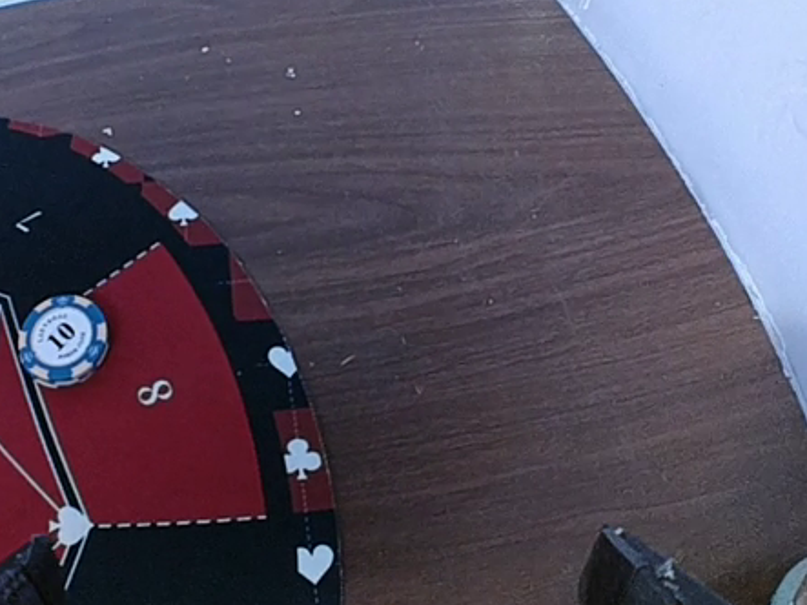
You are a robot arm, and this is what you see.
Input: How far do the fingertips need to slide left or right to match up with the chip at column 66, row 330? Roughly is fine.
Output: 11cm to the left.
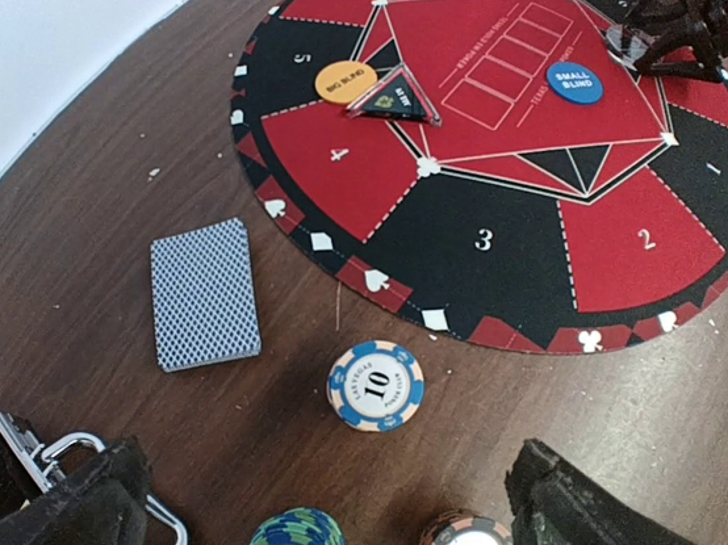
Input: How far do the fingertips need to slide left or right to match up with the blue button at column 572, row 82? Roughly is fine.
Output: 20cm to the right.
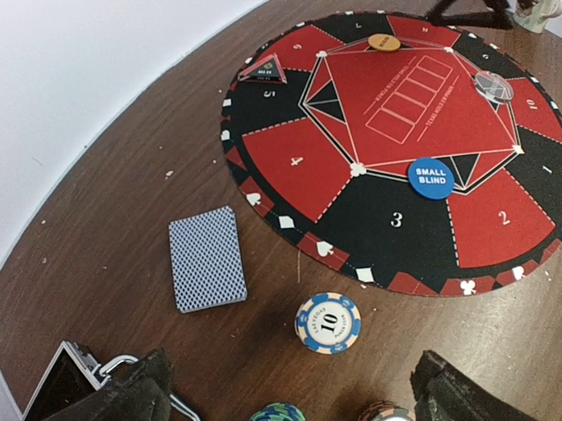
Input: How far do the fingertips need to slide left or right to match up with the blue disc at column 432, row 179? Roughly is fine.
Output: 14cm to the right.
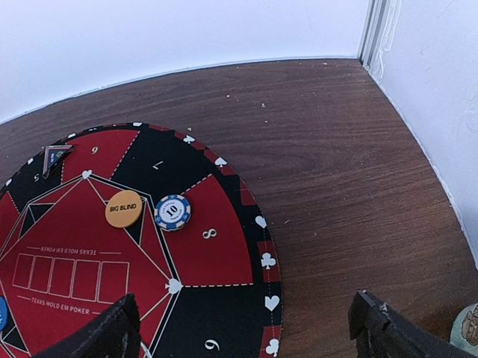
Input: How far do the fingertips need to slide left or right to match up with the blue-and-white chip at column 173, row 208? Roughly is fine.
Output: 7cm to the left.
